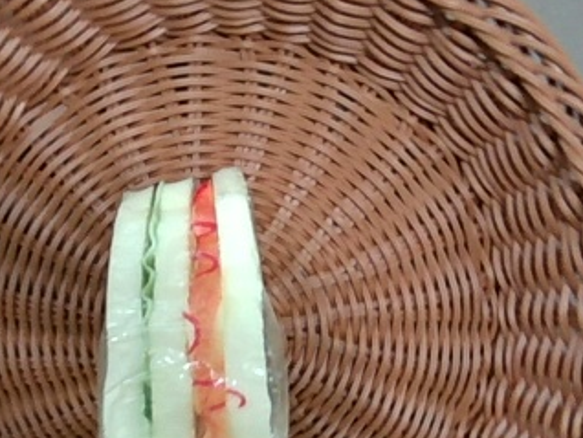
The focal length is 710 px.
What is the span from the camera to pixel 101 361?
21.9 cm

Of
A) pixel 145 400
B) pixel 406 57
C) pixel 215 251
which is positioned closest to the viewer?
pixel 145 400

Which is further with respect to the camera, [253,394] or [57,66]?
[57,66]

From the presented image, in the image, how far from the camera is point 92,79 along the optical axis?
0.268 metres

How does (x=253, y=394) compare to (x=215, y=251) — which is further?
(x=215, y=251)

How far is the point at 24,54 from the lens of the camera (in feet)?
0.809

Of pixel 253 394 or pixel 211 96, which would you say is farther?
pixel 211 96

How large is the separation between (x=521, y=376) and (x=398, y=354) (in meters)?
0.047

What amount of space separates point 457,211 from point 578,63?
0.250 feet

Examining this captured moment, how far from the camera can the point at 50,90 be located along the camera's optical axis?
266mm

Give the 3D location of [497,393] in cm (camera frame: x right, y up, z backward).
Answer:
(8.1, -6.9, -28.1)

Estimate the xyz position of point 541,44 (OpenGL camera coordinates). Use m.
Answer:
(0.077, 0.053, -0.232)

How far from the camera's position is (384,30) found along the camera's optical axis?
0.251 metres

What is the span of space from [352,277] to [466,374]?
0.061 m

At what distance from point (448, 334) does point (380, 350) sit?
0.091 feet

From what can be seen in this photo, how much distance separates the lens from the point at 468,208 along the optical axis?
28.1 cm

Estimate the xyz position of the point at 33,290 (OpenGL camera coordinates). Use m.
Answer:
(-0.101, -0.028, -0.271)

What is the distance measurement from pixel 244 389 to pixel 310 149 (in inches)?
4.21

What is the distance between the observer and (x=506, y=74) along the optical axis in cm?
23.8

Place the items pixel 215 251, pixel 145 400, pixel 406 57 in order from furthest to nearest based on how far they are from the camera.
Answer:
pixel 406 57 > pixel 215 251 > pixel 145 400

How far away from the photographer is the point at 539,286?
0.266m

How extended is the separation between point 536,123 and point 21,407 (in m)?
0.219

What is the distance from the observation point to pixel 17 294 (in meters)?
0.273
